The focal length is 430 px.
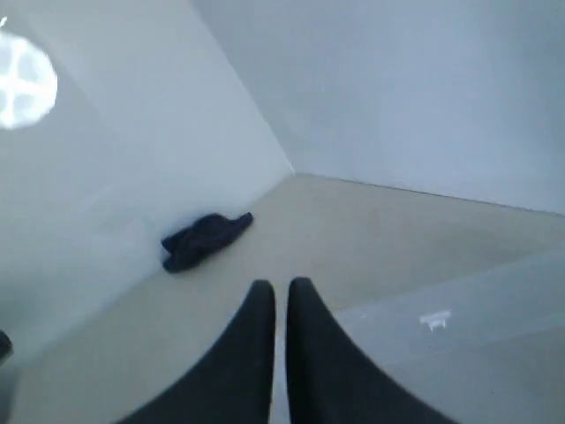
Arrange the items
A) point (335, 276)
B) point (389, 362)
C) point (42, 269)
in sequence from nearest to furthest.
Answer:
point (389, 362) → point (335, 276) → point (42, 269)

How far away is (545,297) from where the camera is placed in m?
0.38

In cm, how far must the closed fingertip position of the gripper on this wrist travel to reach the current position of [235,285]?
61.5

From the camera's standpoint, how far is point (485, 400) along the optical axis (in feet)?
1.14

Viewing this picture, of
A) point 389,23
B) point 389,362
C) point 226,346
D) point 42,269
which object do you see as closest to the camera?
point 226,346

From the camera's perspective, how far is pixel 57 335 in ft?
2.85

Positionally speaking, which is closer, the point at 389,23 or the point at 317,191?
the point at 389,23

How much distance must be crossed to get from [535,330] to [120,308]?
754 mm

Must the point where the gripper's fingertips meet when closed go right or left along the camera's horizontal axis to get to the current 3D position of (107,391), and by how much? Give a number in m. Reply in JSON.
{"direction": "left", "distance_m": 0.253}

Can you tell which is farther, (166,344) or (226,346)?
(166,344)

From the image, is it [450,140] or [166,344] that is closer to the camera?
[450,140]

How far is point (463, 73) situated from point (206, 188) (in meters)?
0.61

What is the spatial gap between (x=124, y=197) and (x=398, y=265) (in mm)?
578

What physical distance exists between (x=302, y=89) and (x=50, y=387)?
66.8 cm

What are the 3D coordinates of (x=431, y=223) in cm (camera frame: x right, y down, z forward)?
(20.1, 3.9, 58.3)

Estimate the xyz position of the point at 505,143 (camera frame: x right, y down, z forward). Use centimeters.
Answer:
(25.2, -5.6, 49.2)

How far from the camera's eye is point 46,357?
86.6 centimetres

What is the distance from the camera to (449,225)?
559 millimetres

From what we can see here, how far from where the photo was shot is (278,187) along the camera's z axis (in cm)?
102.1

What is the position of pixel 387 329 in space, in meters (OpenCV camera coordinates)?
(0.104, 0.133, 0.426)

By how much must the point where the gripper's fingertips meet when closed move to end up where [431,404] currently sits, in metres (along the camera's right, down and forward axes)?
(0.127, 0.144, 0.248)

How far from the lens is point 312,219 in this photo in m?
0.78

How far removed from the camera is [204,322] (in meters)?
0.67

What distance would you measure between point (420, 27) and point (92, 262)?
2.409 feet

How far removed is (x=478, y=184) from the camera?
1.865 feet

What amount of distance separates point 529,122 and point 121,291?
790 millimetres

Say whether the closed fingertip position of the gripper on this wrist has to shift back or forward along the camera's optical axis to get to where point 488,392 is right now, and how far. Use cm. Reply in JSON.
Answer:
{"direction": "forward", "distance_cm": 23.2}
